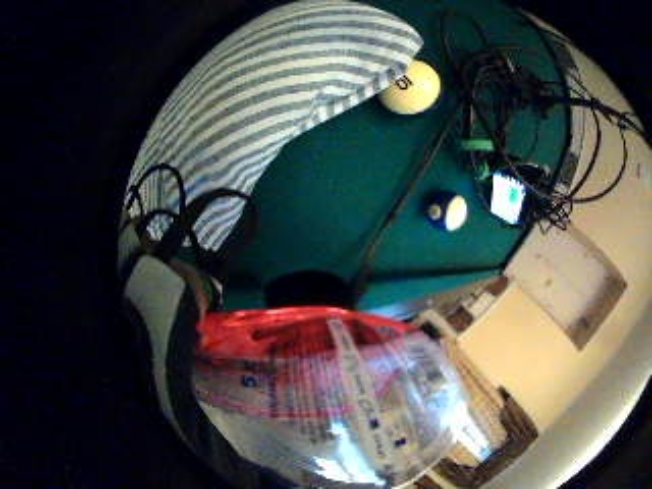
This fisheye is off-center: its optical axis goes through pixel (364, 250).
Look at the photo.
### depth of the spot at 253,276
15.8 cm.

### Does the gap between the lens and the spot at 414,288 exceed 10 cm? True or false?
True.

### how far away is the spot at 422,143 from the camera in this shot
15.0 cm.

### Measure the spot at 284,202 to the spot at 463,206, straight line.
21.2 cm.

